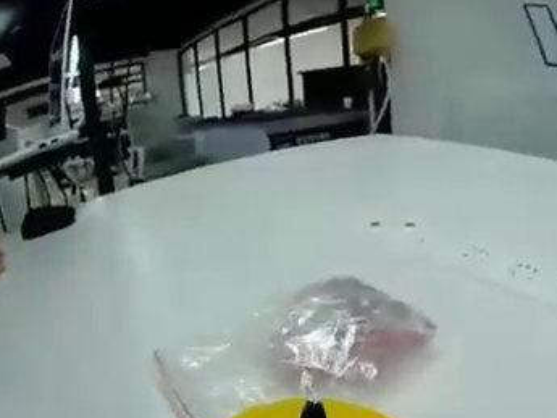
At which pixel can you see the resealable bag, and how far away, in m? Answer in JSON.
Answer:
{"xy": [294, 342], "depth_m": 0.168}

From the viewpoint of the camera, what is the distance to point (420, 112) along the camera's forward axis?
7.094 feet

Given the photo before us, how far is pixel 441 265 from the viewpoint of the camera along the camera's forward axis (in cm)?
23.5

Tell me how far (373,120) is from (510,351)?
97.69 inches

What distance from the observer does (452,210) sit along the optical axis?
341 millimetres

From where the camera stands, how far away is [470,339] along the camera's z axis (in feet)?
0.51

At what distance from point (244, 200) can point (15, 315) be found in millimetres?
307

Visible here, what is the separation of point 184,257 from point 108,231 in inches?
6.36

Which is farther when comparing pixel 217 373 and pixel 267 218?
pixel 267 218

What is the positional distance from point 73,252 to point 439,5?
96.18 inches

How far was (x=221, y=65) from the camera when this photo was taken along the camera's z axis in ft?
16.82

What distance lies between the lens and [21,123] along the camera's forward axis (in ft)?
13.35

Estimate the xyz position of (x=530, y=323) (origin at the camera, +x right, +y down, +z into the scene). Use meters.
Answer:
(0.151, 0.066, 0.154)

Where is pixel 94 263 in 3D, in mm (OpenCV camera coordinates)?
(-188, 51, 305)

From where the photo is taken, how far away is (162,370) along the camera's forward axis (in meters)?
0.16

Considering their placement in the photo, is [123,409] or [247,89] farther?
[247,89]

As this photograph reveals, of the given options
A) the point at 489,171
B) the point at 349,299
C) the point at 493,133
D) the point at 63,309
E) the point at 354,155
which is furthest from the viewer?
the point at 493,133

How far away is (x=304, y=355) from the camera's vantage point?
6.26 inches
